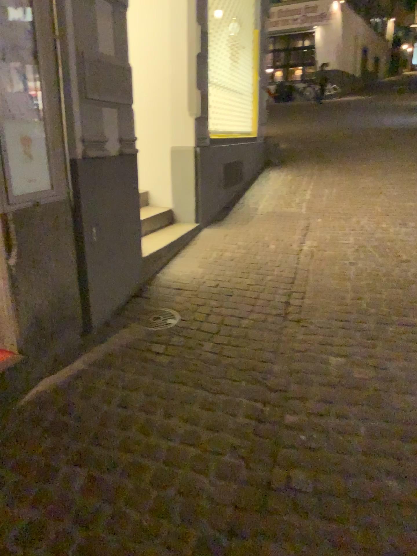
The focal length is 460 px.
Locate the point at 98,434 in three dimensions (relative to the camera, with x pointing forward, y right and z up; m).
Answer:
(1.93, -0.46, -0.68)

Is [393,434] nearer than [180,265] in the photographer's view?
Yes

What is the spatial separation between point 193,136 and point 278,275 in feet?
5.57

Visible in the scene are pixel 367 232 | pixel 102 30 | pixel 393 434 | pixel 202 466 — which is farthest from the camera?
pixel 367 232

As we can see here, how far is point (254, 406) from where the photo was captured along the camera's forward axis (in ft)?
6.97

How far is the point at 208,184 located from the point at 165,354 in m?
2.55

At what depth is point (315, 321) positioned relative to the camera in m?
2.85

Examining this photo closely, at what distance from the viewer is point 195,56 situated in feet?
13.6

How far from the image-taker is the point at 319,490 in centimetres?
167

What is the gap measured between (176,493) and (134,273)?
1.71 meters

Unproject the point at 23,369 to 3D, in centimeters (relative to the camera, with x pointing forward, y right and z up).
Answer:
(215, -86, -46)

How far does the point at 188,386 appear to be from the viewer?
7.36 feet

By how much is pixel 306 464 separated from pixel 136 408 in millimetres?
774

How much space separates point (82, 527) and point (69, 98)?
74.6 inches

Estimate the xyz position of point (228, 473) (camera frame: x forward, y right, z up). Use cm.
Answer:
(176, 8, -77)

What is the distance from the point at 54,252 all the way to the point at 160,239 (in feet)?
5.67

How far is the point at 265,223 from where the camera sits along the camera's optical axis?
4.69m

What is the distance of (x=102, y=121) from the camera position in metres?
2.55

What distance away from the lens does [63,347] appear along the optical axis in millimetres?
2393

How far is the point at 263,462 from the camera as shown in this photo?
1813mm

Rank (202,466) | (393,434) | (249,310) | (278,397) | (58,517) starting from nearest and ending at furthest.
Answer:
(58,517)
(202,466)
(393,434)
(278,397)
(249,310)

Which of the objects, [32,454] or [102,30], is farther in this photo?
[102,30]

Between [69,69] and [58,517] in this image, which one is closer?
[58,517]
